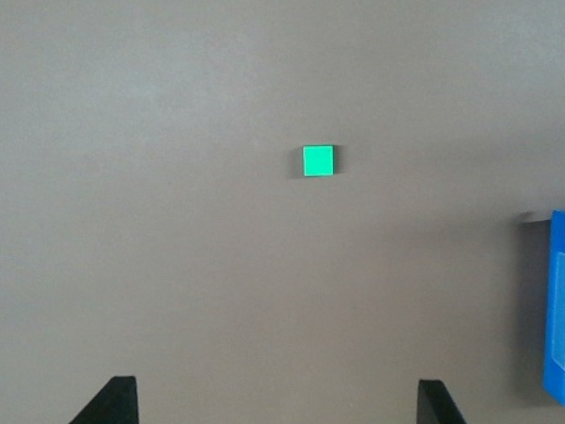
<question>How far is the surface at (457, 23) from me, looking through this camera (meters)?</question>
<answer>0.555 meters or so.</answer>
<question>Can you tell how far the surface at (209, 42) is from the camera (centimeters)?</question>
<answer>The camera is 58.2 centimeters from the surface at (209, 42).</answer>
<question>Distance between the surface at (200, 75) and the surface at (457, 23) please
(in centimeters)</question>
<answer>~31.1 centimeters</answer>
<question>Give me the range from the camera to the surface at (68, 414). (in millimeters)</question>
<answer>Maybe 693 millimeters.</answer>
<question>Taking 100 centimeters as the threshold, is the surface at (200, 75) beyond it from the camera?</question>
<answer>No</answer>
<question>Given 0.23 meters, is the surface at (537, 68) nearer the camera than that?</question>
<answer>No</answer>
